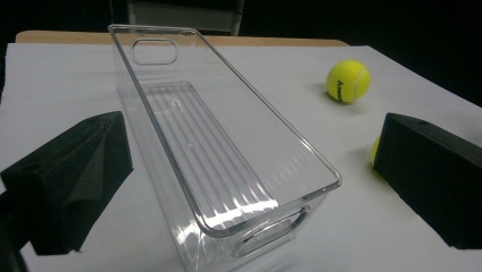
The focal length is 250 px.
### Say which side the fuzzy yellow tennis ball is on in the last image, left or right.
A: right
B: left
A

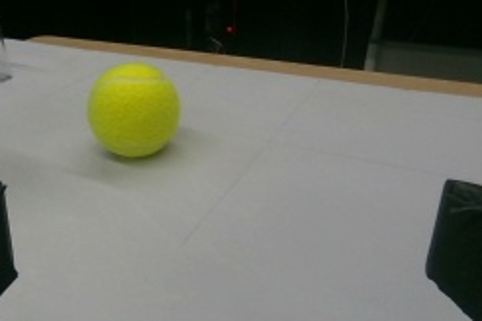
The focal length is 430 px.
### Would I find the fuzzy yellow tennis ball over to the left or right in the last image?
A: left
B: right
A

